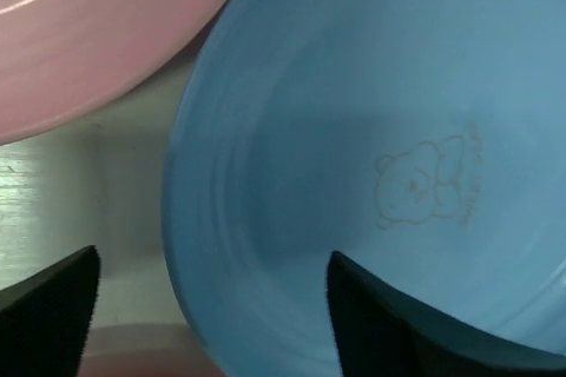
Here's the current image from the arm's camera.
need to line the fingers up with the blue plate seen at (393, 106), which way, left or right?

right

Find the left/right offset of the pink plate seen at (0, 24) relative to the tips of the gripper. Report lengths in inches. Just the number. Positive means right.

-2.2

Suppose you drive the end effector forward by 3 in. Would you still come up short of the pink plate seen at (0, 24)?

No

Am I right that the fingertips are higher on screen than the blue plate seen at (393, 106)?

No

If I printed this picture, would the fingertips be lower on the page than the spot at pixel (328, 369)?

No

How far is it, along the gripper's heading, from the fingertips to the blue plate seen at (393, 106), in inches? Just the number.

1.6

